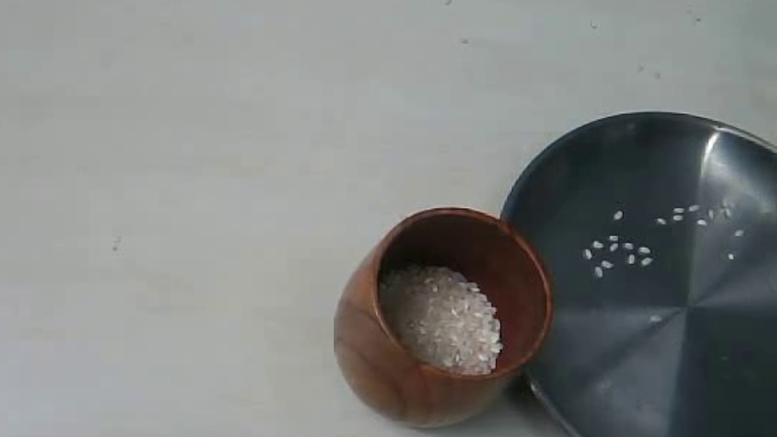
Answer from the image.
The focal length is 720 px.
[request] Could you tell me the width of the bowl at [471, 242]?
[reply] 3.4 inches.
